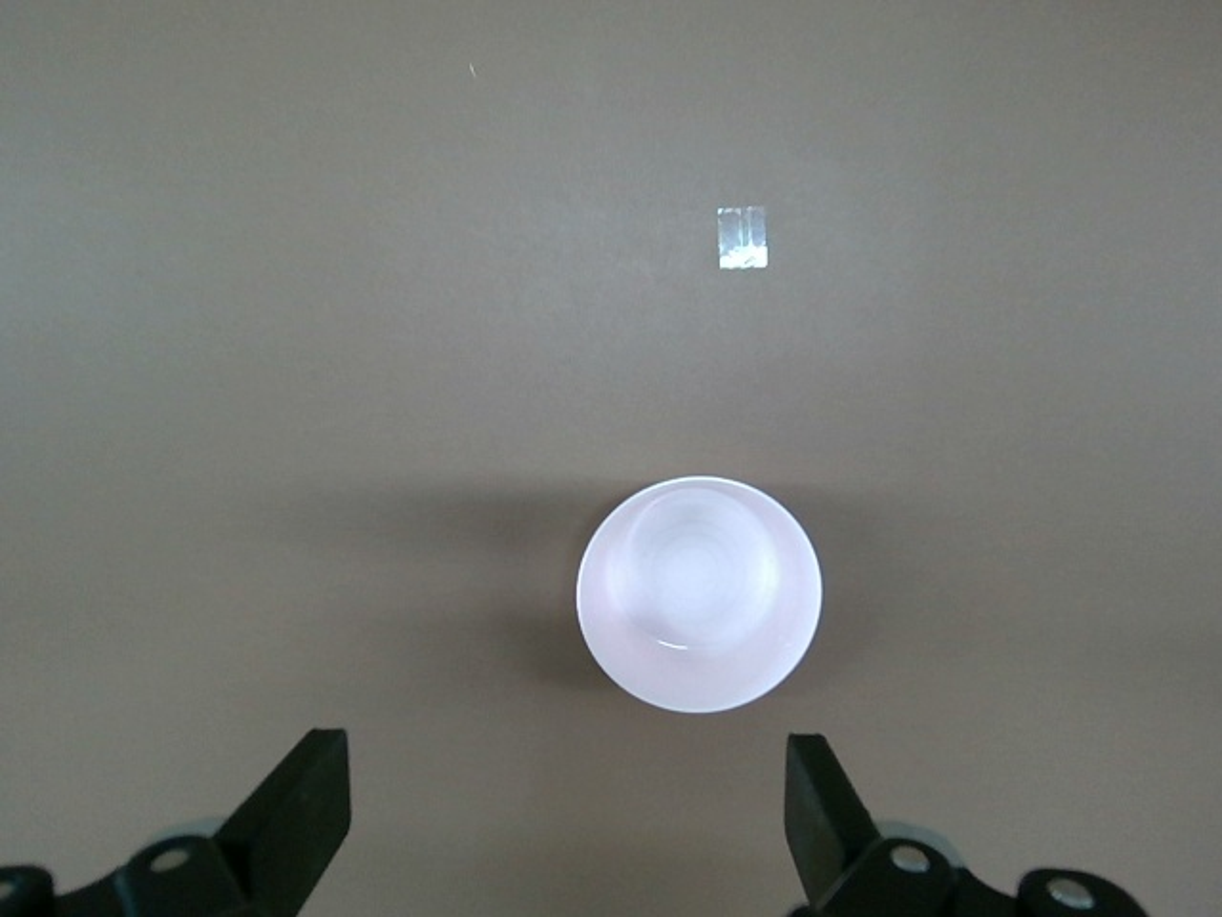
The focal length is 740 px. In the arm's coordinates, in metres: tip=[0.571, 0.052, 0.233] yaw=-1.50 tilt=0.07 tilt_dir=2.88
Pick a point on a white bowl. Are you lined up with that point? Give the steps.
White bowl: at (697, 581)
Going straight down, the gripper lands at: (606, 524)
Gap right in the picture: about 0.047 m
Gap up in the picture: about -0.037 m
Picture right, in the arm's axes = (cos(yaw), sin(yaw)) = (cos(-1.50), sin(-1.50)) = (0.071, -0.997)
Picture up, in the arm's axes = (-sin(yaw), cos(yaw)) = (0.997, 0.071)
Move = gap right * picture right + gap up * picture up = 0.047 * (0.071, -0.997) + (-0.037) * (0.997, 0.071) = (-0.034, -0.049) m
New position = tip + move = (0.571, 0.052) + (-0.034, -0.049) = (0.537, 0.003) m
Length of the move = sqrt((-0.034)^2 + (-0.049)^2) = 0.060 m
Lined up (within 0.02 m)? 0.060 >= 0.02, so no
